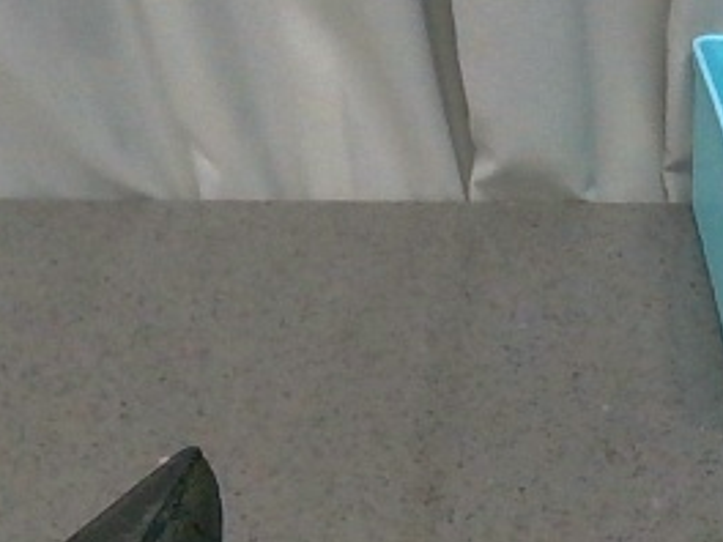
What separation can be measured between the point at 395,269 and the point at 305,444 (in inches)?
5.67

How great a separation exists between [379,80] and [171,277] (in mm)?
157

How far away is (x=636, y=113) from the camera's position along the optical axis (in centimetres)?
63.1

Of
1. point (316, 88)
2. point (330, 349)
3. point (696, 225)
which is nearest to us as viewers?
point (330, 349)

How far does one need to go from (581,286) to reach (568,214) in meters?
0.07

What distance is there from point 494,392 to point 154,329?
0.587ft

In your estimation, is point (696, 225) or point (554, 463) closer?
point (554, 463)

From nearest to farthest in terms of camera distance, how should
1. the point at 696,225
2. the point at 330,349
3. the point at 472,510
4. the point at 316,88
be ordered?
the point at 472,510 < the point at 330,349 < the point at 696,225 < the point at 316,88

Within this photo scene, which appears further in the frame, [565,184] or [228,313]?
[565,184]

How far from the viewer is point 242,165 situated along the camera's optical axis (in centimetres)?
67.2

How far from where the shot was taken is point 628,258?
1.965 feet

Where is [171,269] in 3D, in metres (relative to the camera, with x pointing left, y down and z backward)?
(0.101, -0.001, -0.624)

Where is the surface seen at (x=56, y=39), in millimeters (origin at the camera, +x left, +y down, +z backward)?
(164, -127, -636)

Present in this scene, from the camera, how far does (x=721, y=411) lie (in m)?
0.49

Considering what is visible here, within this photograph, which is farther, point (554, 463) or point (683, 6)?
point (683, 6)

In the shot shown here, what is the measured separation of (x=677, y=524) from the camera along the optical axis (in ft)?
1.42

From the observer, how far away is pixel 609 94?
2.053 feet

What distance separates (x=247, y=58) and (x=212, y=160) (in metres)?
0.07

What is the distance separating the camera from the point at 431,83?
618 millimetres

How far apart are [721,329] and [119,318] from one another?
12.09 inches

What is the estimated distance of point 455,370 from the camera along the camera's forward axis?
0.53m

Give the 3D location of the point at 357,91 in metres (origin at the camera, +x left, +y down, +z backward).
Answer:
(0.001, -0.103, -0.636)

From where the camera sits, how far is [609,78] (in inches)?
24.44
